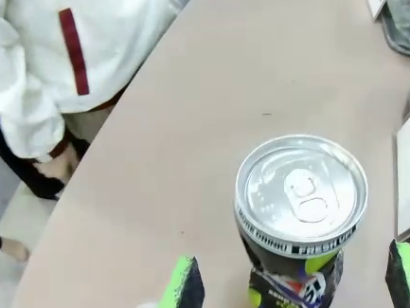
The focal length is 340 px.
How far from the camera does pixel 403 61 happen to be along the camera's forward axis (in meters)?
0.371

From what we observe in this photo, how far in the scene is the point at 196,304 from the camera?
0.413ft

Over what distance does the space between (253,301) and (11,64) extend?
1.468 ft

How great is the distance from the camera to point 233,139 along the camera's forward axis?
32.0cm

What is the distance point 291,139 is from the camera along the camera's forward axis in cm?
14.6

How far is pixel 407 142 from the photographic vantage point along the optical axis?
268 millimetres

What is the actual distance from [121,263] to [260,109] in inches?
7.78

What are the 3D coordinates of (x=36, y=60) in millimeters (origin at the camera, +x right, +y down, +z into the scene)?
(-263, -146, 477)

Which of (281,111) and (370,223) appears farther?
(281,111)

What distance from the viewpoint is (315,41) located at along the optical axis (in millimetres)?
410

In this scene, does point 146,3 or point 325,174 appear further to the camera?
point 146,3

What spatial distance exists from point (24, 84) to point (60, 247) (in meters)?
0.299

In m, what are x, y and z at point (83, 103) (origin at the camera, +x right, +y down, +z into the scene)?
(-0.202, -0.084, 0.546)

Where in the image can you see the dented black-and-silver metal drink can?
[303, 209]

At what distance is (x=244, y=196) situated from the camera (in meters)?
0.133

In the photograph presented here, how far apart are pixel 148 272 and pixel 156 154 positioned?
0.116 meters

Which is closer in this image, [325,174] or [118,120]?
[325,174]

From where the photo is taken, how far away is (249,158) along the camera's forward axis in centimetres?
14.3
